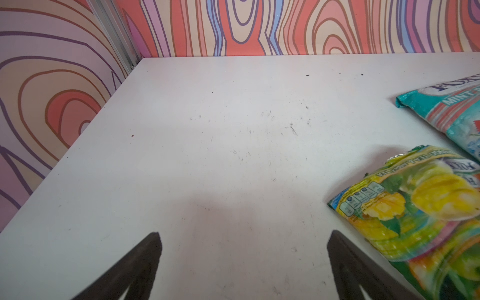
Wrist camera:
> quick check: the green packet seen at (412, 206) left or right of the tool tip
right
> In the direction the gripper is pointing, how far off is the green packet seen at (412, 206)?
0.035 m
